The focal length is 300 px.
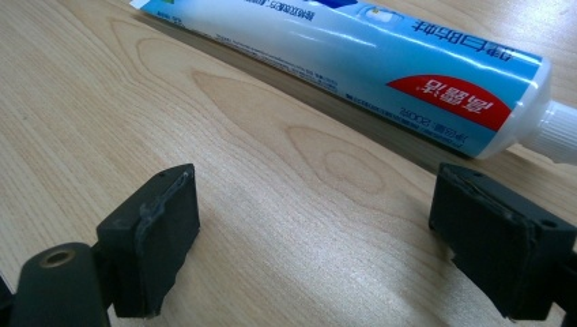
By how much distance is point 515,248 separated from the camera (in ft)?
0.196

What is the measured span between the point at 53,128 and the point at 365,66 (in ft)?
0.437

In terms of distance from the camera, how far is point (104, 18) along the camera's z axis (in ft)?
0.559

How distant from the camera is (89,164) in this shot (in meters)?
0.118

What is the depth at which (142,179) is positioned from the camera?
0.375 feet

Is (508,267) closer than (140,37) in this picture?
Yes

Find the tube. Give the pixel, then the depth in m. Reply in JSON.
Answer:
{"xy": [354, 61], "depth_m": 0.110}

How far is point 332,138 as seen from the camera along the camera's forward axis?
0.124 m

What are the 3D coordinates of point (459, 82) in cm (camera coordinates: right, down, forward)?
(5.6, -2.6, 9.6)

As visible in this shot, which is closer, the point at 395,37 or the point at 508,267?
the point at 508,267

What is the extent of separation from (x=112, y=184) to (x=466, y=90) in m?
0.130

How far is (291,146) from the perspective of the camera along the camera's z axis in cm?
12.1

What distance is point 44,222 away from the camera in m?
0.105

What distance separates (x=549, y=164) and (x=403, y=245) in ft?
0.236

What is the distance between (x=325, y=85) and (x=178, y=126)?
0.065 meters

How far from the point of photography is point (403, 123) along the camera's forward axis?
4.52 inches

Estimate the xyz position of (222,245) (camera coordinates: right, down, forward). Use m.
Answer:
(-0.022, 0.028, 0.100)

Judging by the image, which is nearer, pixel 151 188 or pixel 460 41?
pixel 151 188
